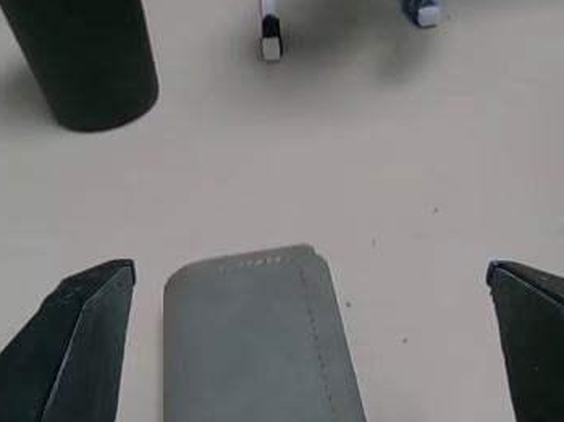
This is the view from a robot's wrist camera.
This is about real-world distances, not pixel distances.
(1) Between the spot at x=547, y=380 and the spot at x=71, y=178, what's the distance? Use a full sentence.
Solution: Between the spot at x=547, y=380 and the spot at x=71, y=178, the distance is 10.0 inches.
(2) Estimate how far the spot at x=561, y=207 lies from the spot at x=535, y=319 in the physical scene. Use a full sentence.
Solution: The real-world distance between the spot at x=535, y=319 and the spot at x=561, y=207 is approximately 6.5 inches.
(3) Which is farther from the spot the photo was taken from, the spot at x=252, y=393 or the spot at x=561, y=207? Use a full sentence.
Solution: Comparing how far the spot at x=252, y=393 and the spot at x=561, y=207 are from the camera, the farther is the spot at x=561, y=207.
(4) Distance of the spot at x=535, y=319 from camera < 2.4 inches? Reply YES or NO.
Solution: NO
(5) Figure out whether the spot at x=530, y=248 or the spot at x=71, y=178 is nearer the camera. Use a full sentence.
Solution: When the spot at x=71, y=178 and the spot at x=530, y=248 are compared by distance to the camera, the closer is the spot at x=530, y=248.
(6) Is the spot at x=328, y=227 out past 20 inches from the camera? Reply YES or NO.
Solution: NO
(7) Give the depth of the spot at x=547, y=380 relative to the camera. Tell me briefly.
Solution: The depth at the spot at x=547, y=380 is 3.8 inches.
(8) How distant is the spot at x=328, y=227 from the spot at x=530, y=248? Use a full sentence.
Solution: Measured point to point, the spot at x=530, y=248 and the spot at x=328, y=227 are 3.0 inches apart.
